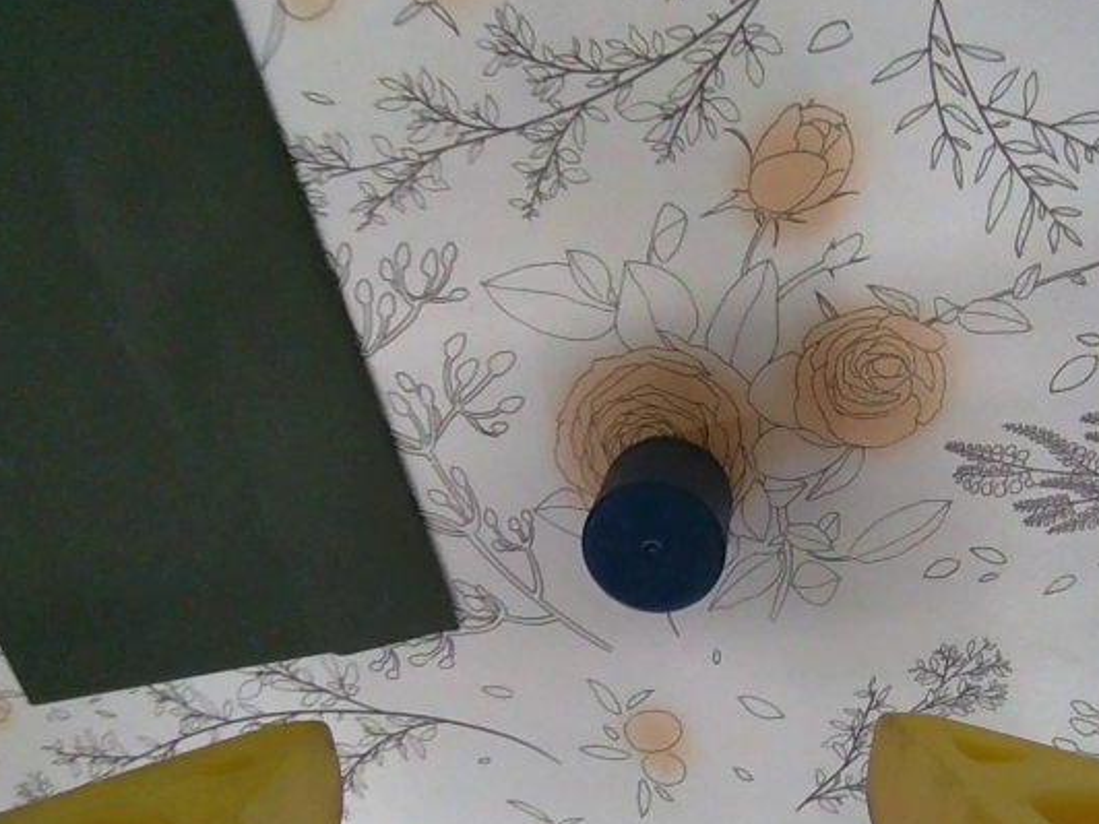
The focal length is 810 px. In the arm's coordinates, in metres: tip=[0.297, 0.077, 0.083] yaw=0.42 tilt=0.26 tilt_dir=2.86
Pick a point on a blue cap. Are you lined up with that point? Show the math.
Blue cap: pixel (655, 525)
Where the gripper would land: (656, 585)
Gap right in the picture ≈ 0.000 m
Gap up in the picture ≈ 0.011 m
Picture right, in the arm's axes = (cos(yaw), sin(yaw)) = (cos(0.42), sin(0.42)) = (0.913, 0.408)
Picture up, in the arm's axes = (-sin(yaw), cos(yaw)) = (-0.408, 0.913)
Move = gap right * picture right + gap up * picture up = 0.000 * (0.913, 0.408) + 0.011 * (-0.408, 0.913) = (-0.004, 0.010) m
Goal = tip + move = (0.297, 0.077) + (-0.004, 0.010) = (0.293, 0.087) m
Distance to move = sqrt((-0.004)^2 + 0.010^2) = 0.011 m
Lined up (within 0.02 m)? 0.011 < 0.02, so yes
